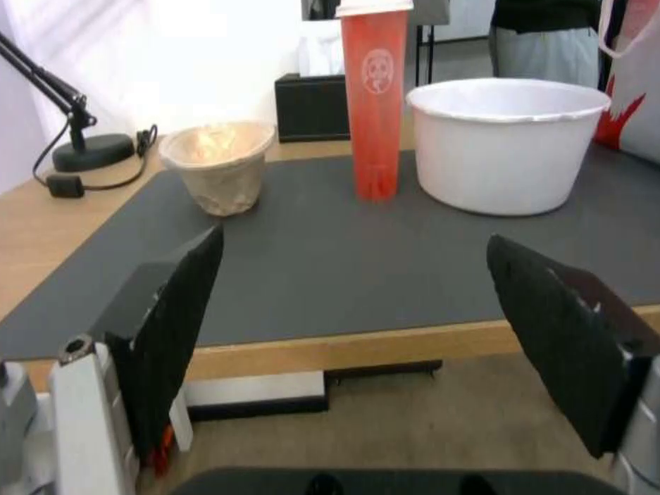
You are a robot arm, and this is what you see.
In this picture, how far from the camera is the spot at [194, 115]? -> 873 mm
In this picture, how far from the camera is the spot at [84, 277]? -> 350 mm
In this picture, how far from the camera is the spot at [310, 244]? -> 379 mm
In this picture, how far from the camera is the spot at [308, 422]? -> 1205 mm
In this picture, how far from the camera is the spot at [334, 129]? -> 709 mm
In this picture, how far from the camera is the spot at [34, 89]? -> 845 mm
